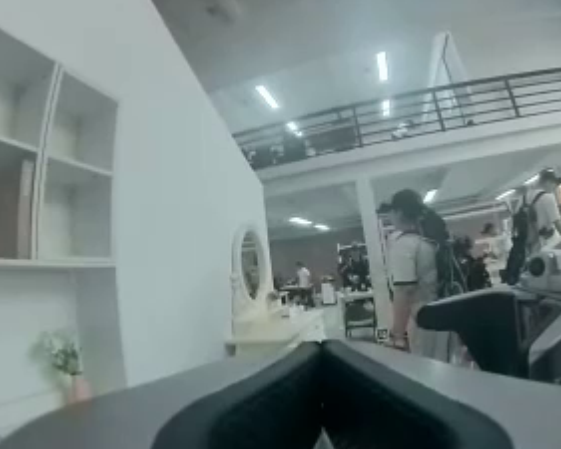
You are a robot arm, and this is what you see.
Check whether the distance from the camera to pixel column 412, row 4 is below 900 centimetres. Yes.
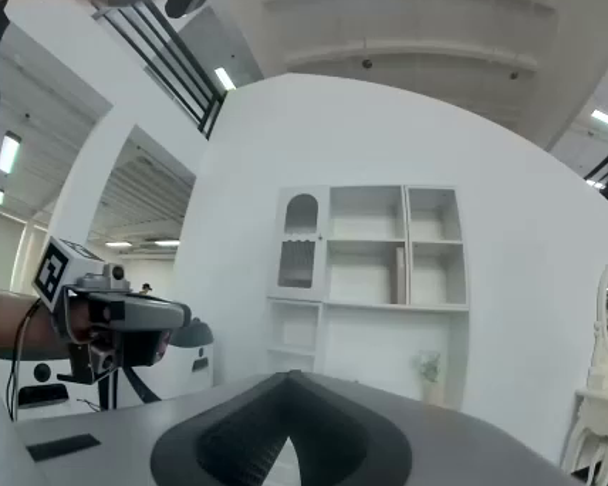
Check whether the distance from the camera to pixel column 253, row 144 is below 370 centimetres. Yes.
